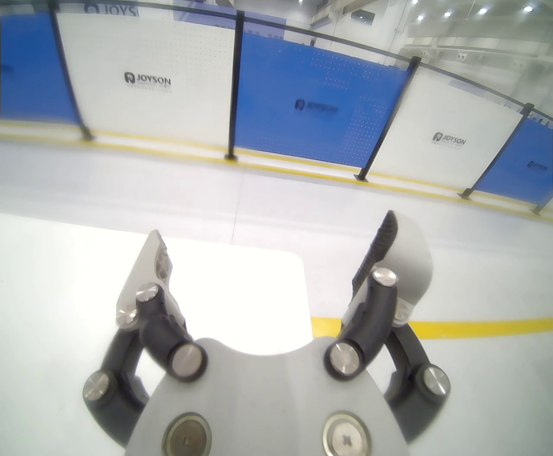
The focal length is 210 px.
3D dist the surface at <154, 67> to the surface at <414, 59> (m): 2.2
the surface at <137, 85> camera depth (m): 1.7
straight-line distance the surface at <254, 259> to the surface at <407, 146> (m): 2.4
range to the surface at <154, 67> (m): 1.6
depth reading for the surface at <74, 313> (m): 0.3
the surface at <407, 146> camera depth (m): 2.1
